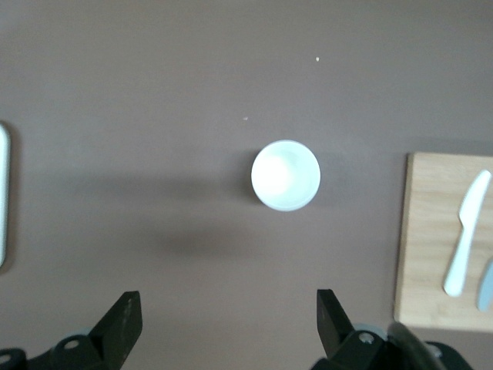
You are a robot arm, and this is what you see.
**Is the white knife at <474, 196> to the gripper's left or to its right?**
right

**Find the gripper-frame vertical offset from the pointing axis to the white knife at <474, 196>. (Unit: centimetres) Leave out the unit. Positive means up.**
1.9

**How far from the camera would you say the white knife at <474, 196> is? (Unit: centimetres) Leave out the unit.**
39.5

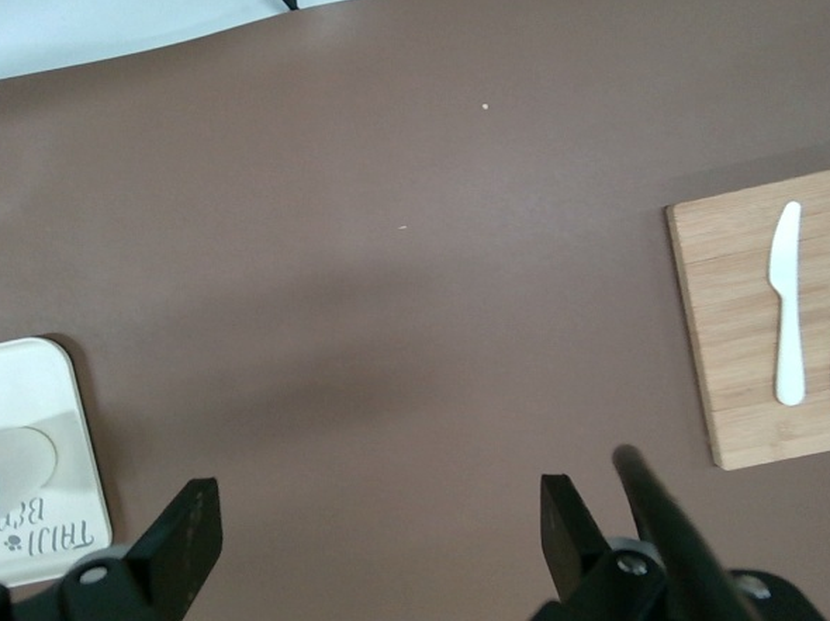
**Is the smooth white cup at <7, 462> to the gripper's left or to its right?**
left

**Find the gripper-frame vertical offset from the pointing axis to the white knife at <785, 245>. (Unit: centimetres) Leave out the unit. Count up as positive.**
6.0

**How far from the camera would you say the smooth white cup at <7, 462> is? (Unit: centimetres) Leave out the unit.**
44.4

